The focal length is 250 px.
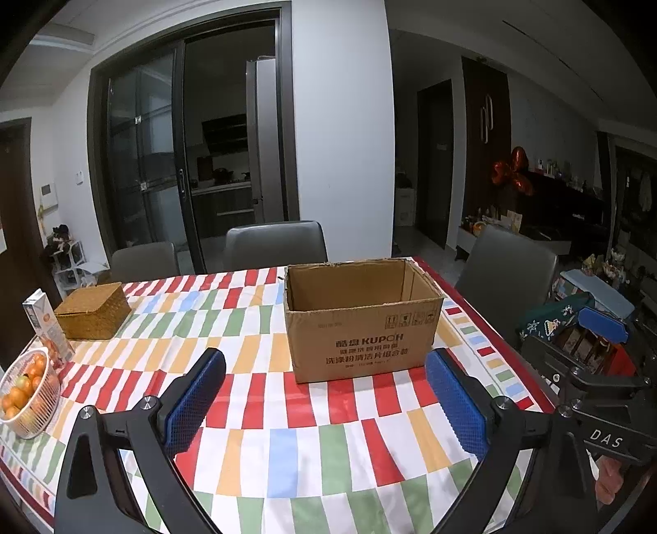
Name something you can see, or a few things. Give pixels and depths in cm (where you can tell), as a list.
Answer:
- woven lidded basket [95,310]
- juice carton [47,325]
- chequered tablecloth [255,353]: 46.6 cm

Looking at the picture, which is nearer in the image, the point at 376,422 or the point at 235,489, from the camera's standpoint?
the point at 235,489

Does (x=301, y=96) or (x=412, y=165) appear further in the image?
(x=412, y=165)

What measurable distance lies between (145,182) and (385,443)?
194.9 centimetres

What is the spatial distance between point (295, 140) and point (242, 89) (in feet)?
8.179

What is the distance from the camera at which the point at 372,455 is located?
27.7 centimetres

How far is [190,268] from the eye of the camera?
1.734m

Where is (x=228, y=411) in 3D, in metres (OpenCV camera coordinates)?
(-0.155, 0.210, 0.342)

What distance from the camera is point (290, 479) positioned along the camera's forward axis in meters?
0.248

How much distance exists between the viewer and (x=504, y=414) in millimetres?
60

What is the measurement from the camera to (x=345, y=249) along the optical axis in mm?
1639

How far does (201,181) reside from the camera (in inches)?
131.20

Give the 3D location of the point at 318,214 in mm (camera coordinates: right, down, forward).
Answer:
(-43, -397, 1509)

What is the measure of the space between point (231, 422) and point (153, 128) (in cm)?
183.0

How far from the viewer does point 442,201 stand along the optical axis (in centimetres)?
283.3

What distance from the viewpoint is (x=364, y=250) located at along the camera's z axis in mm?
1655

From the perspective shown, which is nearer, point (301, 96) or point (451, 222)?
point (301, 96)

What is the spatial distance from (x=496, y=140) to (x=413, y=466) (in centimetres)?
295.4
